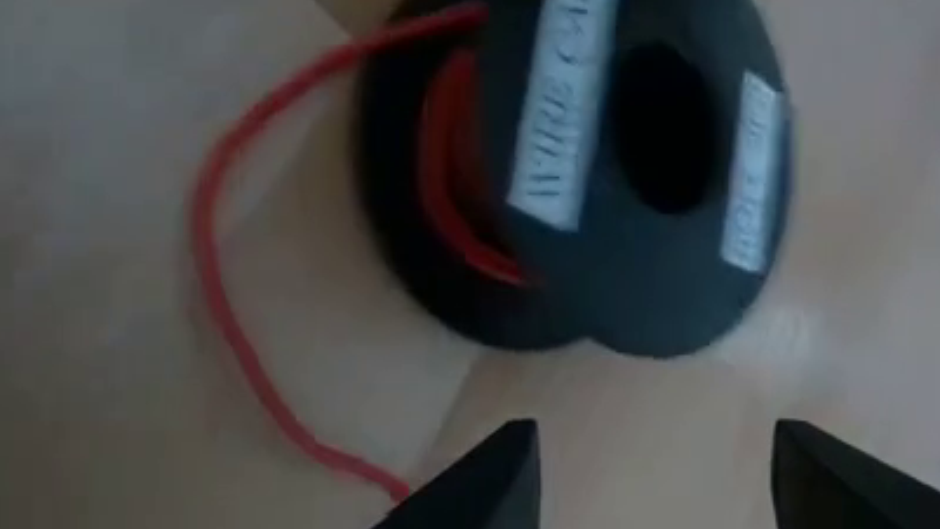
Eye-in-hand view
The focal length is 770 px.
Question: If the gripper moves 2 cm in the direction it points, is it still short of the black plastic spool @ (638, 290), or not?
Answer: no

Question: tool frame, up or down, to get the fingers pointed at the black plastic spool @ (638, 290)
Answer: up

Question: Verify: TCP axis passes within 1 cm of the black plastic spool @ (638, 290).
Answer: no

